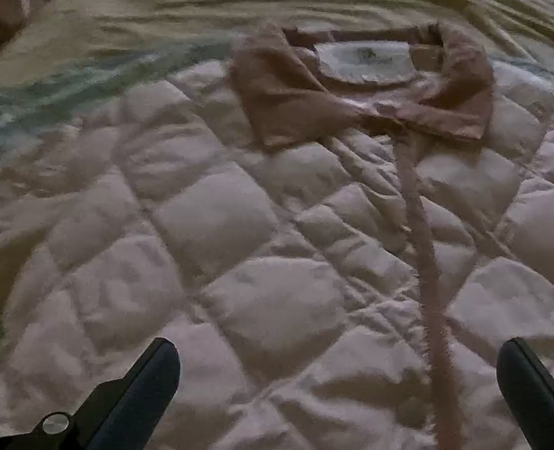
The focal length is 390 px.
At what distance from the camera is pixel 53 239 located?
0.811 ft

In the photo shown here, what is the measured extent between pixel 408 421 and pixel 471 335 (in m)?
0.057

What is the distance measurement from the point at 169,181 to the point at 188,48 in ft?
0.737

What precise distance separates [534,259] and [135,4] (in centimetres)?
68.0

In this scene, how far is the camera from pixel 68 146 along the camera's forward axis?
305mm

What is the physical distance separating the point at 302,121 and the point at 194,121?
8.8 centimetres

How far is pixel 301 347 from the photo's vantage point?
0.189 m

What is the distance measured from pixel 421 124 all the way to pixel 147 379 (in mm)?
256

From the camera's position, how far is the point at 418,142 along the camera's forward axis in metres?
0.268

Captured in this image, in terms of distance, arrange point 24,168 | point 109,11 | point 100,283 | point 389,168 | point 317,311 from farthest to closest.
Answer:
point 109,11, point 24,168, point 389,168, point 100,283, point 317,311

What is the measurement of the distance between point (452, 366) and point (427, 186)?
0.396ft

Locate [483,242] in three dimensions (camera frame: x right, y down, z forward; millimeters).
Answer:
(124, 10, 212)

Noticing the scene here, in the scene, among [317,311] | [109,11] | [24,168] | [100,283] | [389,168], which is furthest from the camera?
[109,11]

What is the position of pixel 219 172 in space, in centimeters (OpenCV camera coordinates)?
(-4.0, -3.7, 26.8)

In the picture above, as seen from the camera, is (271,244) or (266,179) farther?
(266,179)

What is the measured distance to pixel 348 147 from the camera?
0.885 ft

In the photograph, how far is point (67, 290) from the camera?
22.3 cm

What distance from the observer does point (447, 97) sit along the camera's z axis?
283 mm

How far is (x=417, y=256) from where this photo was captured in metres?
0.213

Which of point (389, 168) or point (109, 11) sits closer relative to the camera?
point (389, 168)

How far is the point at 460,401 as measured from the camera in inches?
6.44

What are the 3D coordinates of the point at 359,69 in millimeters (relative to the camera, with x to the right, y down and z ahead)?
(73, -145, 334)

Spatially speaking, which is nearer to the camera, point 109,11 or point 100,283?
point 100,283
